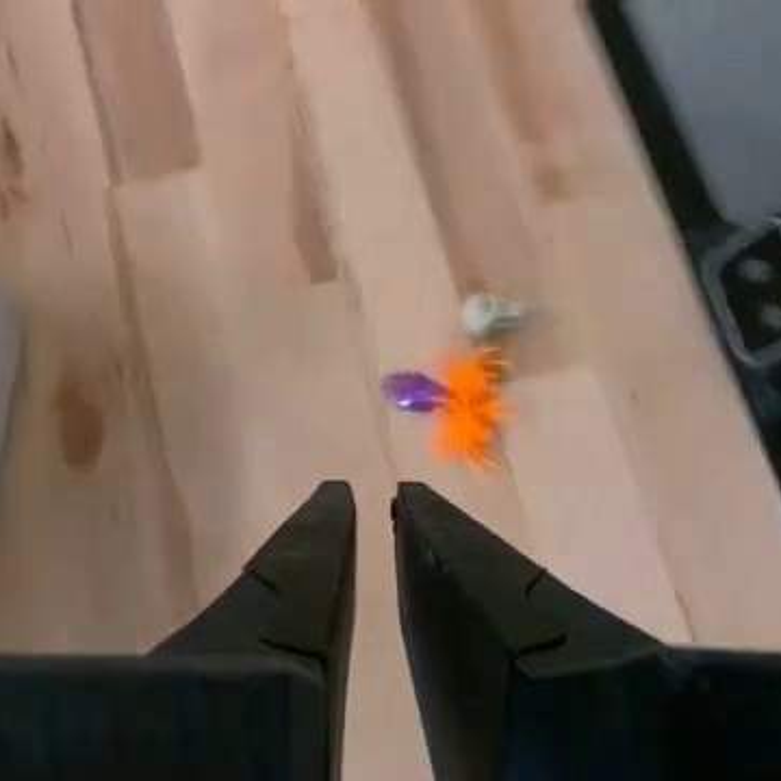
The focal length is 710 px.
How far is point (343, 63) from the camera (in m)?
0.312
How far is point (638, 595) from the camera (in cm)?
25.0
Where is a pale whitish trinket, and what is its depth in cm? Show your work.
Pixel: (491, 315)
Endpoints: (461, 316), (523, 316)
Size in pixels = 523 - 461 = 62 px
Physical size: about 2.5 cm
Depth = focal length * physical size / size in pixels = 710 * 2.5 / 62 = 28.6 cm
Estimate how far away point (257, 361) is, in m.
0.275
